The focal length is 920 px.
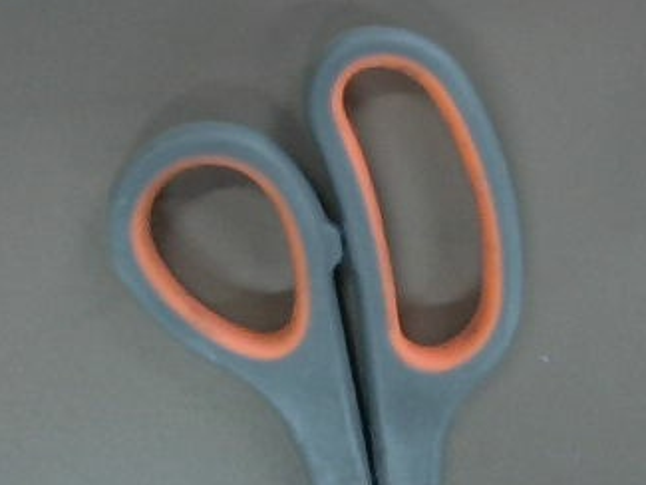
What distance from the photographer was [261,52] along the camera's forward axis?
179 millimetres

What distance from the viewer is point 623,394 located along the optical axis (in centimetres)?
20.0

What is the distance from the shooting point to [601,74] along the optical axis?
7.24 inches

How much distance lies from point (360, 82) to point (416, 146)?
17 millimetres

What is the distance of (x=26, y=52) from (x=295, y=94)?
0.052 meters

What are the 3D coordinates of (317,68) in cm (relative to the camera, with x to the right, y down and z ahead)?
(-0.1, -3.4, 17.9)

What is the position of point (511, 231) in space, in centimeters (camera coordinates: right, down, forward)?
(3.9, -0.2, 18.8)

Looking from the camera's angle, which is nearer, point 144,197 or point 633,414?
point 144,197

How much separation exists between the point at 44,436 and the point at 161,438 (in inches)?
0.94

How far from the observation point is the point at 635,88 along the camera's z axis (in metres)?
0.185

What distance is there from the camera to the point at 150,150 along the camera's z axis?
17.8 cm

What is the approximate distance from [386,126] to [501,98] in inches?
0.95

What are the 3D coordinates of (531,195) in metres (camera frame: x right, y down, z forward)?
(0.043, -0.010, 0.189)

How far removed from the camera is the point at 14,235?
18.4 cm

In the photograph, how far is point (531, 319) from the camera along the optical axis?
7.69 inches

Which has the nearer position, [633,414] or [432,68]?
[432,68]

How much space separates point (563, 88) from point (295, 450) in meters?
0.094

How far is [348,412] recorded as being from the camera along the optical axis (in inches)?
7.56

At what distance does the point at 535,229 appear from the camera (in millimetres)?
191

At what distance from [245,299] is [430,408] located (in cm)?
4.4
